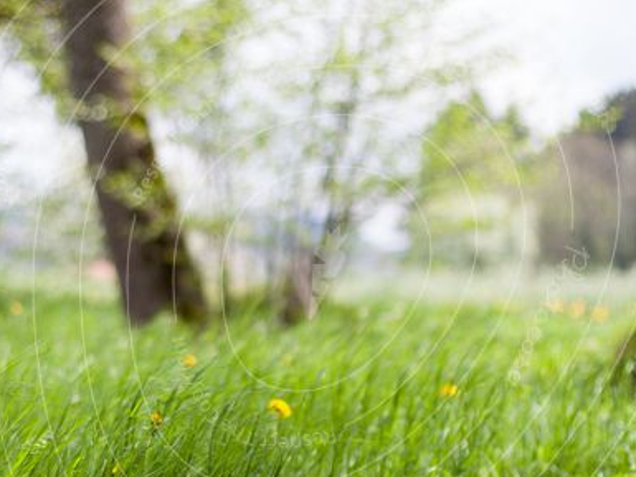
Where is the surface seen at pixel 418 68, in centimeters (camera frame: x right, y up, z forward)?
(74, 123, 715)

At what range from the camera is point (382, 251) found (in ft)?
27.3

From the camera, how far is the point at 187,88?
7.01 metres

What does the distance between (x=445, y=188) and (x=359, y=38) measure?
163 centimetres

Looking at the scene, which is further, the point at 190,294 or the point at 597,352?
the point at 190,294

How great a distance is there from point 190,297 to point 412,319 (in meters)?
1.53

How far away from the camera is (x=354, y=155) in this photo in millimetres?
7601

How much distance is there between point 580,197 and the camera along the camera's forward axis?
281 inches

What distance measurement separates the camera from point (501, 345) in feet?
17.0

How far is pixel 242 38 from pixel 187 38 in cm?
40

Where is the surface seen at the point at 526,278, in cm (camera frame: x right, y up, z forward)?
(174, -33, 803)

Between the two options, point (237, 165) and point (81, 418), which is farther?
point (237, 165)

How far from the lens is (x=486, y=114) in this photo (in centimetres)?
731

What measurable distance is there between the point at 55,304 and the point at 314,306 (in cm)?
356

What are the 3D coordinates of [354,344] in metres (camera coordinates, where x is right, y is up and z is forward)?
(0.17, -0.50, 4.53)

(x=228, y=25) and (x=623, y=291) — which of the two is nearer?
(x=228, y=25)

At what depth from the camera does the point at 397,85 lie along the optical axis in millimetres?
7212

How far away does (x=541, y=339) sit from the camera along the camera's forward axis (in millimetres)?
5946

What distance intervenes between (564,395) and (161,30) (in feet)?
13.7

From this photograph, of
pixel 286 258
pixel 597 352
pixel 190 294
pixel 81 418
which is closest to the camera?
pixel 81 418

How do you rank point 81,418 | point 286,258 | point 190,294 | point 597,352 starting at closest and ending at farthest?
1. point 81,418
2. point 597,352
3. point 190,294
4. point 286,258

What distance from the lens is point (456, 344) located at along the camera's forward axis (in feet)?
16.1

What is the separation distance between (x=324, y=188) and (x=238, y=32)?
1.33 m
